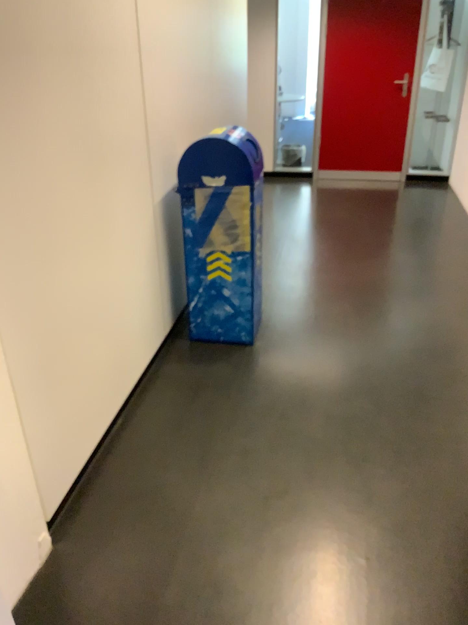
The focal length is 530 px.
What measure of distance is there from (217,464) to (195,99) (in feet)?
6.56

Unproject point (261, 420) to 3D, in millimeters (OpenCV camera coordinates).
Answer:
(120, 473, 2320)

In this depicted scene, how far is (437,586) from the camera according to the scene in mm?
1617

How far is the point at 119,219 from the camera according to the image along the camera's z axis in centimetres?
210

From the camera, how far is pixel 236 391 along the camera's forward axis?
252 centimetres

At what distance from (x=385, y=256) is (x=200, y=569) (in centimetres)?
293

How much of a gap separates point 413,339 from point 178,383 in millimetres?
1310

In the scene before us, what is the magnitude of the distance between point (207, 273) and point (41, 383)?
1278 mm

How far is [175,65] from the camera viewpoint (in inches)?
102

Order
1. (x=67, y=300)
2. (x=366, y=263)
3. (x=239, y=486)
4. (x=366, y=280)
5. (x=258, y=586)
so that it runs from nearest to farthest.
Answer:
1. (x=258, y=586)
2. (x=67, y=300)
3. (x=239, y=486)
4. (x=366, y=280)
5. (x=366, y=263)

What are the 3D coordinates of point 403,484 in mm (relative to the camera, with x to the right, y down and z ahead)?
(631, 639, 1976)

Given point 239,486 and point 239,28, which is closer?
point 239,486

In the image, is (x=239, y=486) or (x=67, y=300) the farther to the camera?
(x=239, y=486)

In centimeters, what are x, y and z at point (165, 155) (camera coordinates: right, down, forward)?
(-34, -77, 260)

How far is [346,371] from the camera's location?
2.65 meters

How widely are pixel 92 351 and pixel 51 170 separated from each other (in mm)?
691

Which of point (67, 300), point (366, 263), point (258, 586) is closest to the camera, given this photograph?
point (258, 586)

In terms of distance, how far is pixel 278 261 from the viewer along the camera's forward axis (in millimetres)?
3945

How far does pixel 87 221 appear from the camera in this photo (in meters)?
1.83

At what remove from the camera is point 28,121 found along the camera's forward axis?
4.72ft

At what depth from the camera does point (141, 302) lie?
2.41 m

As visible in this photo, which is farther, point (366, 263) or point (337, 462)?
point (366, 263)

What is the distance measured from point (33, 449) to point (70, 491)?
34 centimetres
